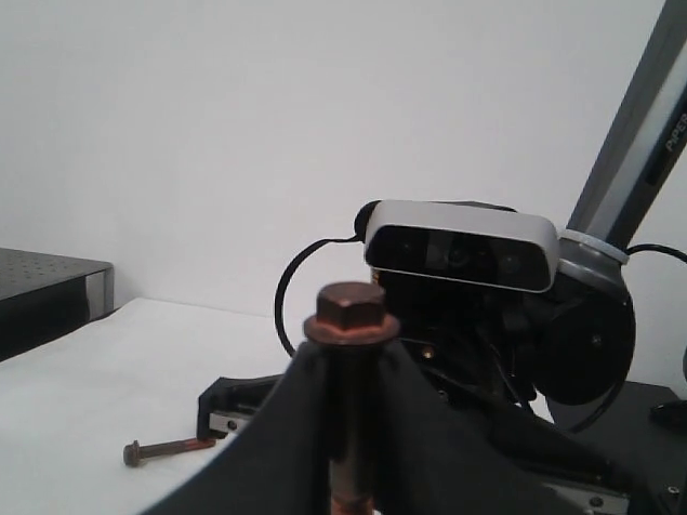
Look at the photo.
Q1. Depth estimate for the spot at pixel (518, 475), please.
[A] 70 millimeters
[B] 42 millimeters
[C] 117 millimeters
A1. [A] 70 millimeters

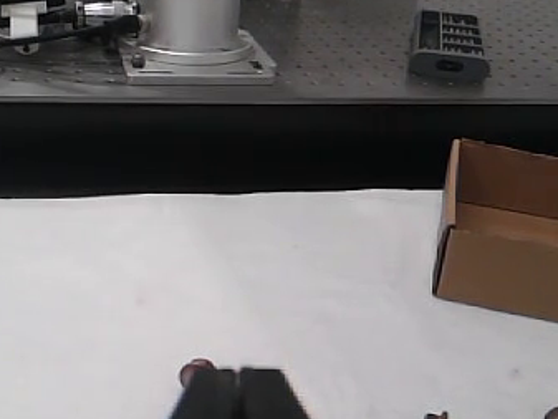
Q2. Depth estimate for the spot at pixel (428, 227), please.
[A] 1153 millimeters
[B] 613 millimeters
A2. [B] 613 millimeters

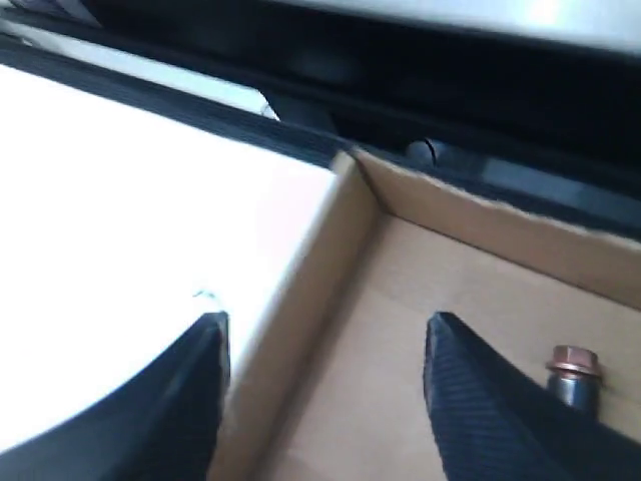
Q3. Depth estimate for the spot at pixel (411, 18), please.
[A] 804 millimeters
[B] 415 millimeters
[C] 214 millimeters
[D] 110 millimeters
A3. [C] 214 millimeters

